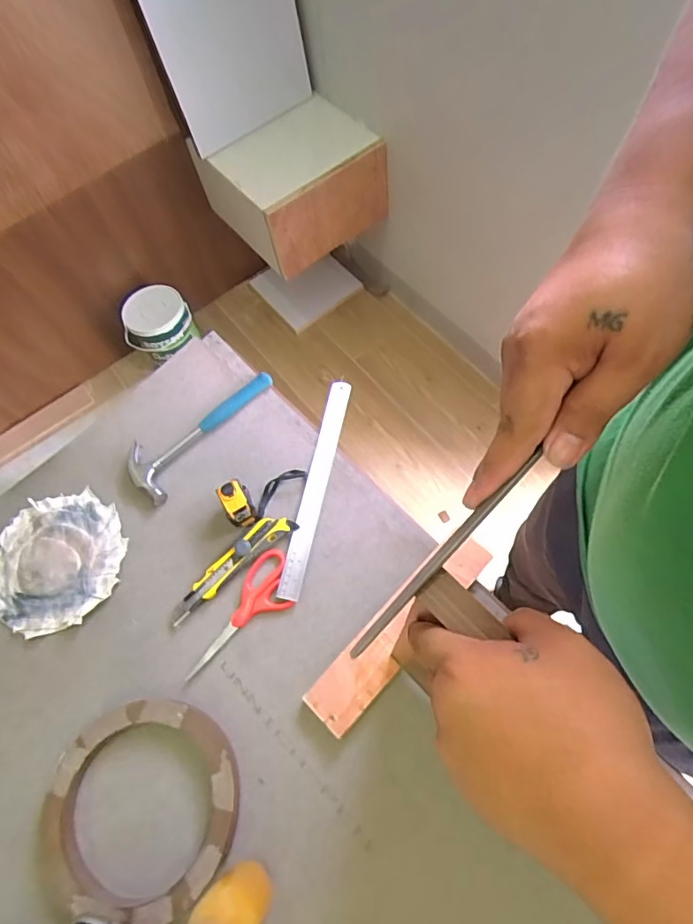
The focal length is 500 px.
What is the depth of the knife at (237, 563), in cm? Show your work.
Opposite edges: (172, 623), (293, 521)
True span across the line of sight: about 20.1 cm
Span in the image = sqrt((293 - 172)^2 + (623 - 521)^2) = 158 px
Distance from the camera = focal length * true span / span in the image = 500 * 20.1 / 158 = 63.6 cm
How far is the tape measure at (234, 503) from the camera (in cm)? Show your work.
Opposite edges: (227, 481), (247, 527)
True span across the line of sight: about 6.5 cm
Span in the image = sqrt((247 - 227)^2 + (527 - 481)^2) = 50 px
Distance from the camera = focal length * true span / span in the image = 500 * 6.5 / 50 = 65.0 cm
